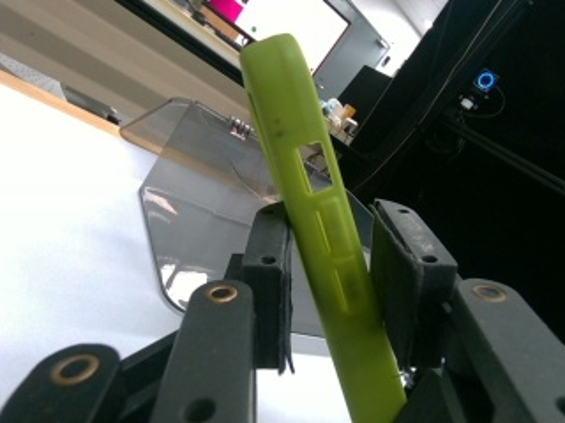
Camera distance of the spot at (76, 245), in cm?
25.0 centimeters from the camera.
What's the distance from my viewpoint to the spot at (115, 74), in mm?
Approximately 1350 millimeters.
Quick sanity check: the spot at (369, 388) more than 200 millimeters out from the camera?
No.
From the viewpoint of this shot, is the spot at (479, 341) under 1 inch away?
No.
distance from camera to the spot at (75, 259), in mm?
Its depth is about 239 millimeters.
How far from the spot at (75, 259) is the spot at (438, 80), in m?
The distance is about 1.477 meters.
